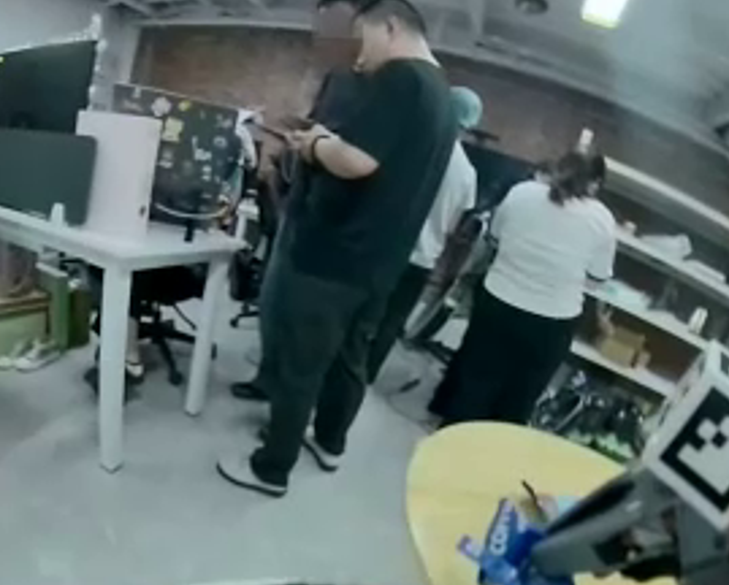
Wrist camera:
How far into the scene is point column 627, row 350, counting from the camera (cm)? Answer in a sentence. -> Seen from the camera, point column 627, row 350 lies at a depth of 276.5 centimetres.
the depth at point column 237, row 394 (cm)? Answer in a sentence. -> Seen from the camera, point column 237, row 394 lies at a depth of 185.0 centimetres.
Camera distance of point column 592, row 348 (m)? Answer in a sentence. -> From the viewpoint of this photo, point column 592, row 348 is 2.870 metres away.
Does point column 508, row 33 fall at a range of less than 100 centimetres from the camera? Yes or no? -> no
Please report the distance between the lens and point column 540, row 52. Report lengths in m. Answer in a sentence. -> Point column 540, row 52 is at a depth of 3.267 metres.
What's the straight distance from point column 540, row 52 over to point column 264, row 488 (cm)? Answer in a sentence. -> Taking depth into account, point column 540, row 52 and point column 264, row 488 are 383.5 centimetres apart.
